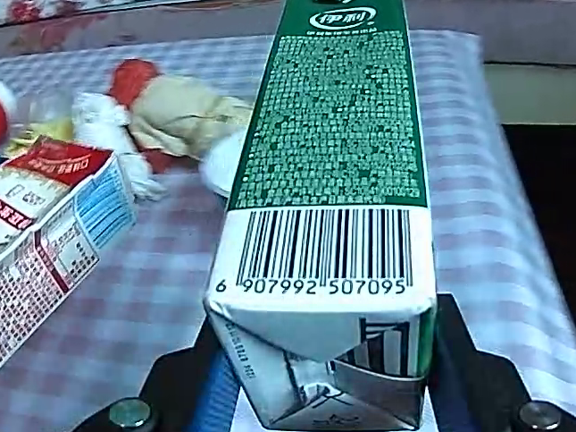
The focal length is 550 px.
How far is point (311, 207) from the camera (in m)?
0.10
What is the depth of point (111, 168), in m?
0.19
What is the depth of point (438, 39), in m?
0.59
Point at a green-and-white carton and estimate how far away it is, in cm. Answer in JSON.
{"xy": [321, 297], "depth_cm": 8.6}
